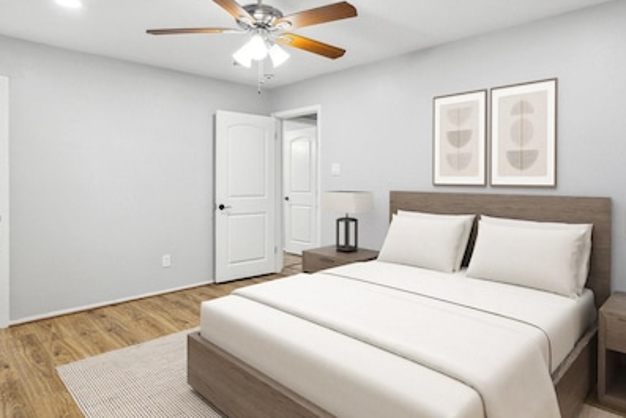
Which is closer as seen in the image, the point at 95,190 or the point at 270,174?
the point at 95,190

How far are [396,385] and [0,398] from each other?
242cm

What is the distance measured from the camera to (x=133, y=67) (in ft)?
14.0

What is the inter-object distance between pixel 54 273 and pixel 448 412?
382 centimetres

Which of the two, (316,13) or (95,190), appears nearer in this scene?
(316,13)

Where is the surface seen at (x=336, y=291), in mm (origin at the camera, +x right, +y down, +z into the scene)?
(156, 488, 2497)

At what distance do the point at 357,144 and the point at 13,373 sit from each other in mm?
3333

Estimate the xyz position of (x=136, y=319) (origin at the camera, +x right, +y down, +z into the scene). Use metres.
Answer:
(-1.57, 0.98, 3.88)

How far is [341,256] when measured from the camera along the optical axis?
3.84 meters

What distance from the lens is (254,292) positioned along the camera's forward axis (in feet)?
8.31

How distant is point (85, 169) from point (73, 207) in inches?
14.6

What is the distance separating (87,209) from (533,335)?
392 centimetres

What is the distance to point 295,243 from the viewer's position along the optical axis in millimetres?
6974

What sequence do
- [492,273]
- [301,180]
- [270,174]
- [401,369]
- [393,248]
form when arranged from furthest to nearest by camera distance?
[301,180]
[270,174]
[393,248]
[492,273]
[401,369]

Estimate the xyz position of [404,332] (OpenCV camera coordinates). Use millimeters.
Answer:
(420, 547, 1841)

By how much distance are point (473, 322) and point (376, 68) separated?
2.94m

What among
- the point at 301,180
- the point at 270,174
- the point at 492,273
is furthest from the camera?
the point at 301,180

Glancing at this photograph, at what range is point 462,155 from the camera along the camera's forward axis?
3.40 m

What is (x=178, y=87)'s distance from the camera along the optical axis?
15.0 feet

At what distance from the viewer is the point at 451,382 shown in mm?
1447

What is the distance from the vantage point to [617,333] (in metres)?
2.17

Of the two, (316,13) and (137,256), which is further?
(137,256)

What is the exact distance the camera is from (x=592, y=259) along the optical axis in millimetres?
2690
